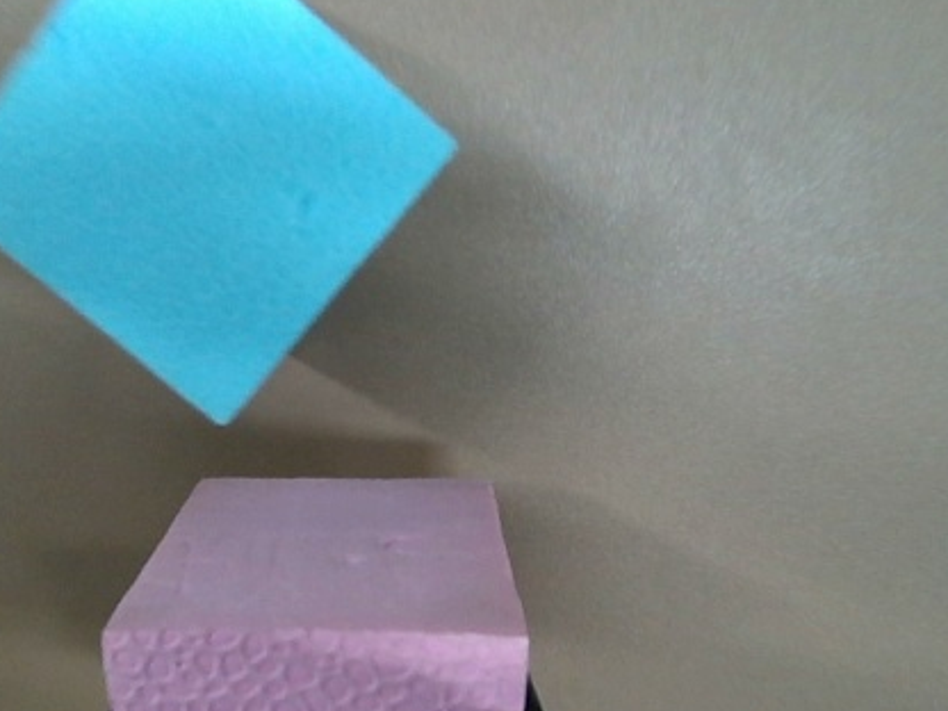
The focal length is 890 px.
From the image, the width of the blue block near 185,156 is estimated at 5.7 cm.
